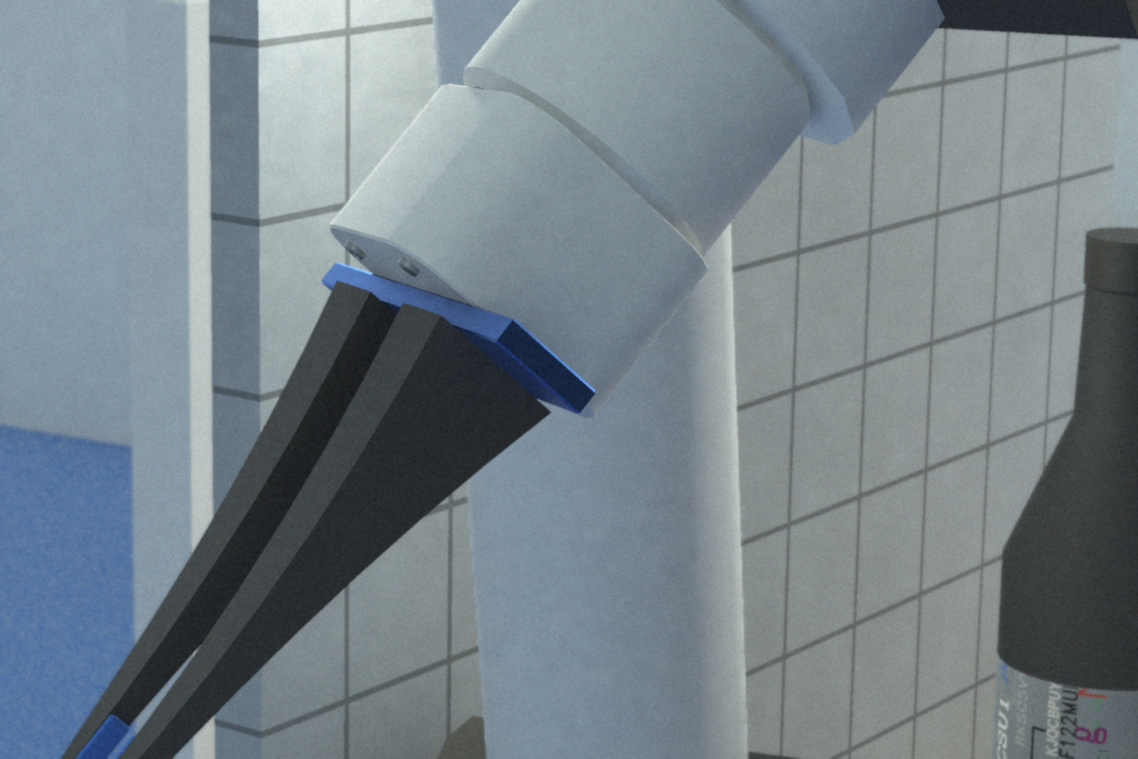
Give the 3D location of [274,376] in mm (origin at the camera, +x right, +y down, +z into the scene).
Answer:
(-92, -1, 994)

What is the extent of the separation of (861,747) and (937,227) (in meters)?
0.221

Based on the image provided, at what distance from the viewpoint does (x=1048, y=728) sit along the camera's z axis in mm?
1100

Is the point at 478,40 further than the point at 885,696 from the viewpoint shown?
No

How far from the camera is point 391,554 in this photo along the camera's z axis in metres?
1.057

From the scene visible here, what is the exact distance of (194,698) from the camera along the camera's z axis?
2.102ft

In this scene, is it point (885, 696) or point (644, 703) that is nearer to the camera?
point (644, 703)

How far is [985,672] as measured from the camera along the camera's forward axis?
1.429 metres

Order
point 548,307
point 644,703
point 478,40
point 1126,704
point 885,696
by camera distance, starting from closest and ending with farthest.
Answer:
point 548,307
point 478,40
point 644,703
point 1126,704
point 885,696

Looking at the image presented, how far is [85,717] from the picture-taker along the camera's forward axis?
4.166 meters

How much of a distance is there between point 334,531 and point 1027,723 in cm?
51.6

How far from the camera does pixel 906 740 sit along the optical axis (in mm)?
1376

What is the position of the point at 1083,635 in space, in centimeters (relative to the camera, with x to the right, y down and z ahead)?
(17.5, 8.7, 108.7)

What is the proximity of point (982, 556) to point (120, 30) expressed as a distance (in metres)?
4.148

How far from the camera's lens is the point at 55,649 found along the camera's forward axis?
4.443 m

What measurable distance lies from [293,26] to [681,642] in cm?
22.2

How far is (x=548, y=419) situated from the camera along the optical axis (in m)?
0.931

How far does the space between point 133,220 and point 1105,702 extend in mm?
1329

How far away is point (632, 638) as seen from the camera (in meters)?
0.959

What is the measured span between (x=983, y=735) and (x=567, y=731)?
0.500 m

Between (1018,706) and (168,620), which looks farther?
(1018,706)

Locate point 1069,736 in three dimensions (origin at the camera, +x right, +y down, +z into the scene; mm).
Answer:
(172, 123, 1096)

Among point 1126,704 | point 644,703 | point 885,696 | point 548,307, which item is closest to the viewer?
point 548,307
